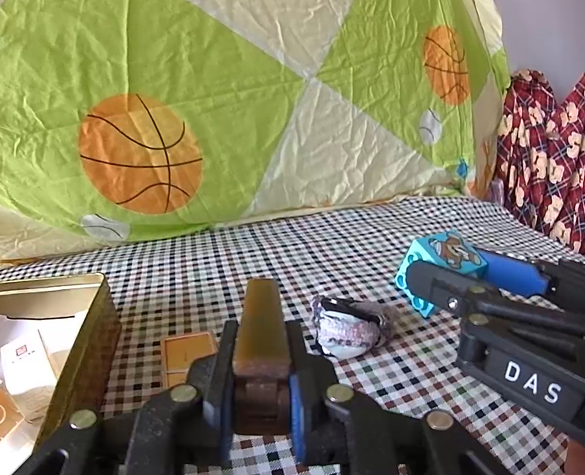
Input: Which one's further back, the spot at [166, 120] or the spot at [135, 242]?
Output: the spot at [135, 242]
Input: Which one's further back, the spot at [411, 61] or the spot at [270, 25]?
Output: the spot at [411, 61]
Input: Which one's further back, the spot at [361, 268] or the spot at [450, 329]?
Output: the spot at [361, 268]
Input: If I'm looking through this camera, how far away is the spot at [1, 270] in cm?
Output: 33.9 cm
Input: how far is it the spot at [1, 270] to the spot at [166, 120]
Give it in cm.
Output: 33.6 cm
